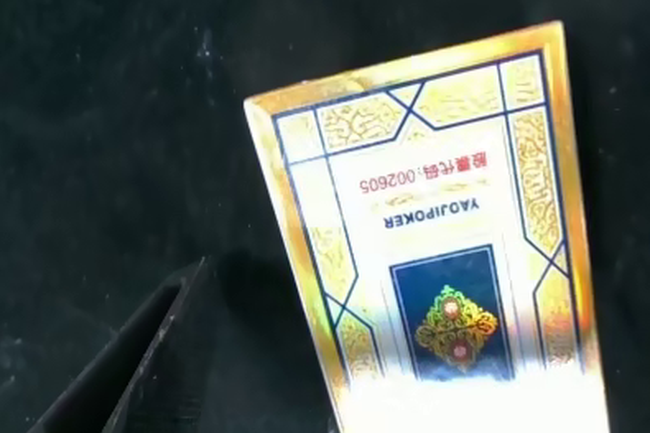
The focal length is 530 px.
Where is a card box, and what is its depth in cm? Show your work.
Position in the image: (431, 262)
Opposite edges: (303, 305), (587, 237)
Span in the image = √((587 - 303)² + (305 - 237)²) = 292 px
True span ≈ 6.1 cm
Depth = focal length × true span / span in the image = 530 × 6.1 / 292 = 11.1 cm
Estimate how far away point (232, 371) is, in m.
0.135
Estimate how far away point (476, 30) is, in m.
0.110
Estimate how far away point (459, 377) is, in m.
0.121
